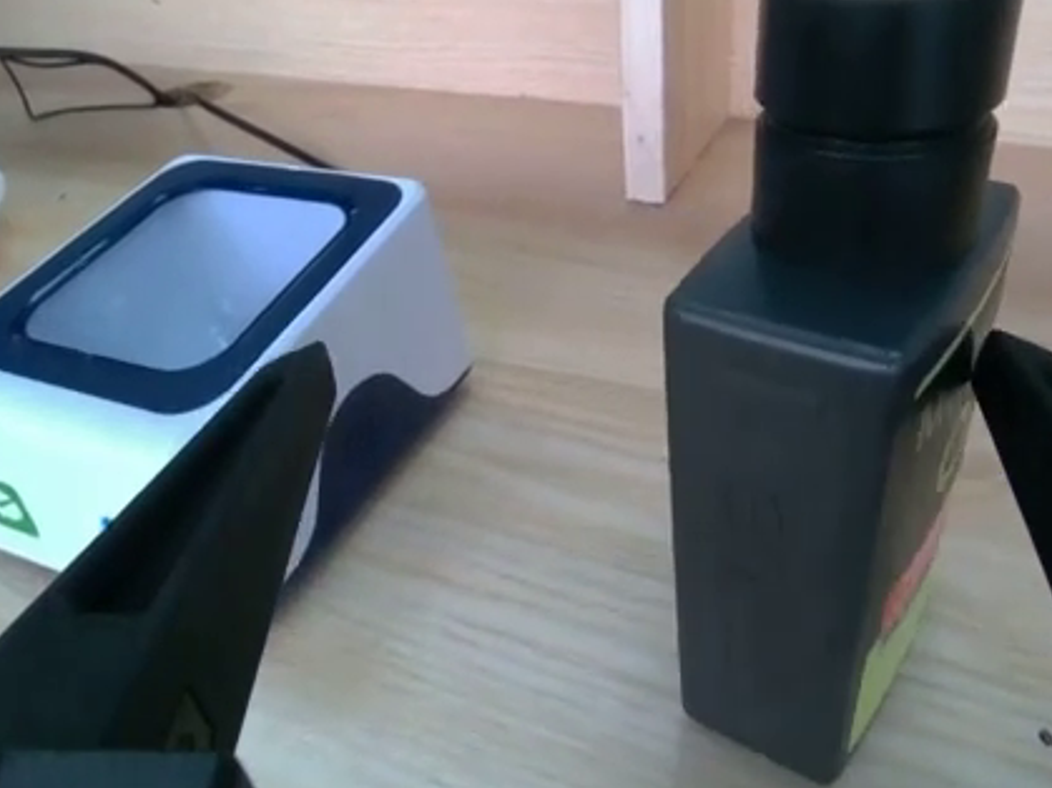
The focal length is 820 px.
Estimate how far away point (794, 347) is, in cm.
10.1
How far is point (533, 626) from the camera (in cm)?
19.1
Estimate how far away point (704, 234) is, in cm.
32.6
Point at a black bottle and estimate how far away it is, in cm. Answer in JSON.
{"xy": [832, 309], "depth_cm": 10.4}
